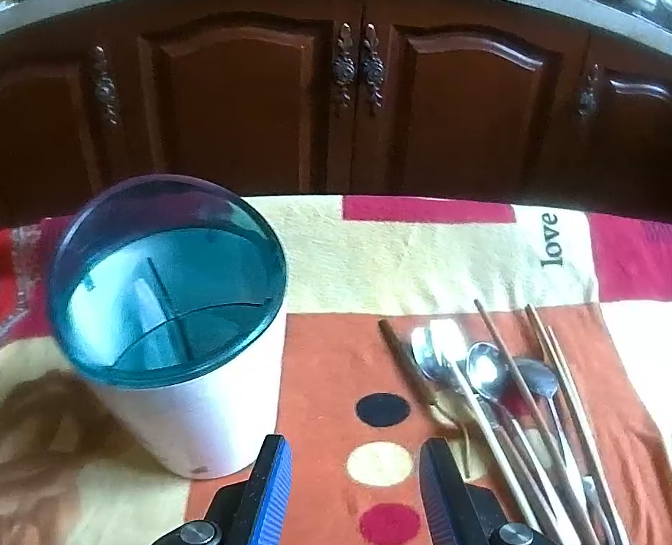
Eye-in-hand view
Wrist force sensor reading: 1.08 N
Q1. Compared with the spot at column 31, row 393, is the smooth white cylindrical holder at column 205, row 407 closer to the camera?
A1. yes

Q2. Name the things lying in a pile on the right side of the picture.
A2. They are eating utensils, including spoons and chopsticks.

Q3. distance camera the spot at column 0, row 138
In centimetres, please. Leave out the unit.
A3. 66.0

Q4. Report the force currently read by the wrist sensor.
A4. The wrist sensor reads 1.08 N.

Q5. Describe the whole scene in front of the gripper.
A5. A white container with a translucent teal upper part stands on a colorful patchwork cloth, with a pile of spoons and chopsticks lying to its right. Dark brown wooden cabinets with ornate metal handles fill the background. Two black gripper fingers reach in from the bottom edge.

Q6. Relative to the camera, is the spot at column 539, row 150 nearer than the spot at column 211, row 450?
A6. no

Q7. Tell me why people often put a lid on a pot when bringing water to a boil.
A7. A lid keeps heat in, so the water boils faster.

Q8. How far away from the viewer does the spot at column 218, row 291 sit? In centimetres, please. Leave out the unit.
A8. 24.8

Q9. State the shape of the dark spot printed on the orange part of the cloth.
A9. The dark spot is a round oval.

